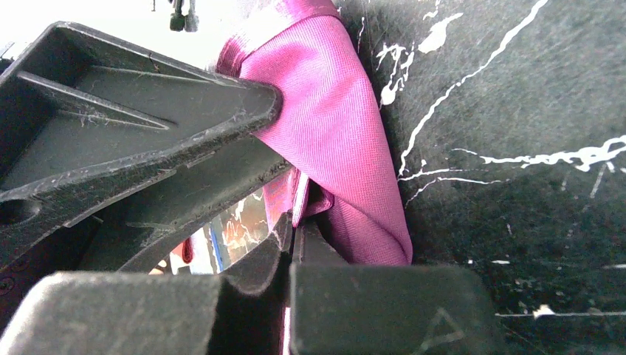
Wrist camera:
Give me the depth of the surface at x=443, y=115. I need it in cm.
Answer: 8.4
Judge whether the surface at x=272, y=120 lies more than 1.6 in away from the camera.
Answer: yes
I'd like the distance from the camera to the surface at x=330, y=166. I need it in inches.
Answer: 3.9
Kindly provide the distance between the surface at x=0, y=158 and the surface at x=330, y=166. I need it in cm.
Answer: 10.0
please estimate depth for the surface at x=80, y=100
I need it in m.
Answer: 0.102
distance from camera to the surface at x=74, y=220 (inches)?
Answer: 3.8
